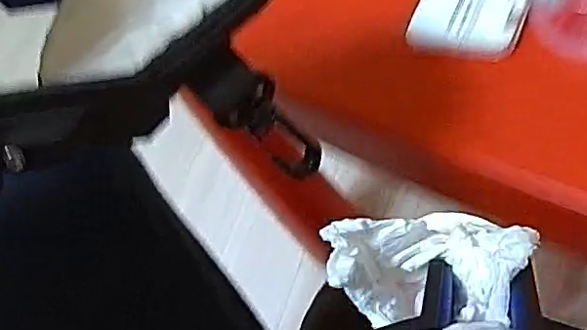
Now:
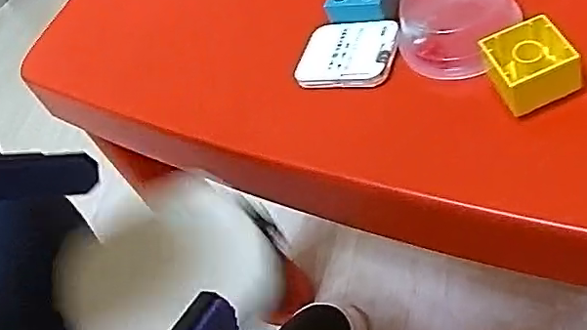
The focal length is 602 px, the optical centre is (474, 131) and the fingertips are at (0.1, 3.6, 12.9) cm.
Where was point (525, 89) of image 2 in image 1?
out of view
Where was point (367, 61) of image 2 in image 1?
[495, 22]
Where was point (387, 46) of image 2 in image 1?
[518, 8]
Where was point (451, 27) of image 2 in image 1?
out of view
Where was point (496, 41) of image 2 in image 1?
out of view
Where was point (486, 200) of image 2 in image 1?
out of view
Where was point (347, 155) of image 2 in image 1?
[476, 132]
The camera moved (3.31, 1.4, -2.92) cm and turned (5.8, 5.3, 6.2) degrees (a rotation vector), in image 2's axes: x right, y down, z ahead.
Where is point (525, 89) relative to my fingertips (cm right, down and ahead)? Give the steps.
In image 1: out of view, so can't triangulate
Estimated depth ≈ 23.6 cm
Right of the camera = (x - centre x) × depth / focal length = (525 - 474) × 23.6 / 602 = 2.0 cm
Down from the camera = (y - centre y) × depth / focal length = (89 - 131) × 23.6 / 602 = -1.6 cm
From the fingertips = (right, down, depth) - fingertips = (2.0, -1.6, 23.6) - (0.1, 3.6, 12.9) = (1.9, -5.2, 10.7) cm
Between the fingers? no
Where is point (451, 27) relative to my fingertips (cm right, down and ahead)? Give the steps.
In image 1: out of view, so can't triangulate
Estimated depth ≈ 25.7 cm
Right of the camera = (x - centre x) × depth / focal length = (451 - 474) × 25.7 / 602 = -1.0 cm
Down from the camera = (y - centre y) × depth / focal length = (27 - 131) × 25.7 / 602 = -4.4 cm
From the fingertips = (right, down, depth) - fingertips = (-1.0, -4.4, 25.7) - (0.1, 3.6, 12.9) = (-1.1, -8.0, 12.8) cm
Between the fingers? no
